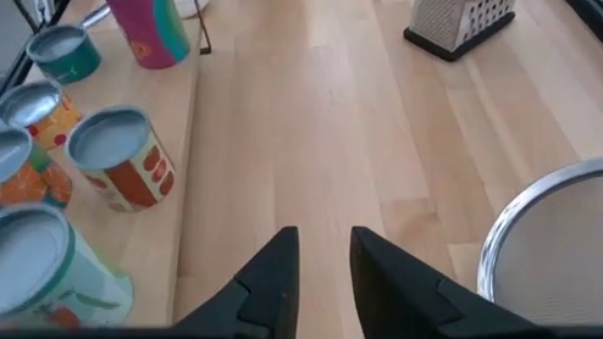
The small teal can at <64, 54> measures 0.058 meters across.
From where the picture was taken, the small teal can at <64, 54> is about 0.412 meters away.
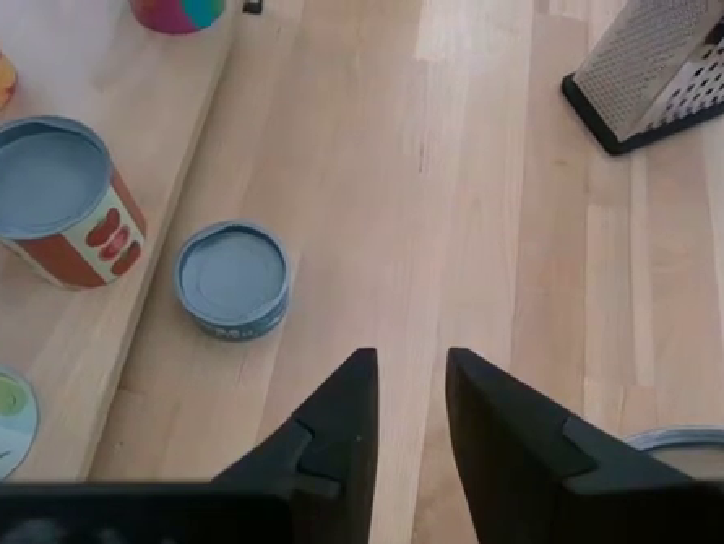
From where the picture was taken, the small teal can at <231, 265> is about 0.303 meters away.
